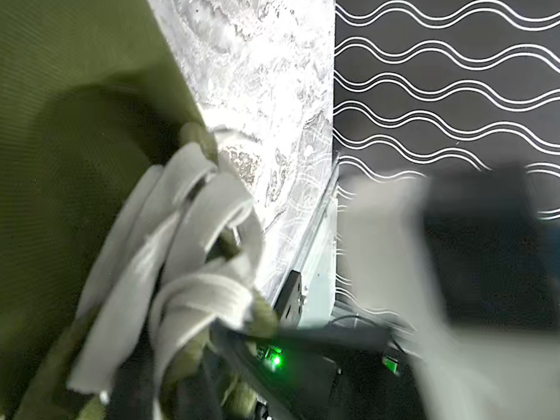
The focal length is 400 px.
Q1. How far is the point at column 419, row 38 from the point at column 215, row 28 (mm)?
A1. 346 millimeters

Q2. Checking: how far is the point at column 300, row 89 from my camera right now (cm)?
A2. 37.8 centimeters

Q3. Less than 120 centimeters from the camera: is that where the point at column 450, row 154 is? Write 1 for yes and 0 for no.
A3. 1

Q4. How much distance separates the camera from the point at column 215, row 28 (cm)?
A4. 21.0 centimeters

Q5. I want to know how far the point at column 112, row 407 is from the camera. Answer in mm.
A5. 74 millimeters

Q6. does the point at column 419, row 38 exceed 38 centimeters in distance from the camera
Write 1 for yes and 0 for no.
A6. 1

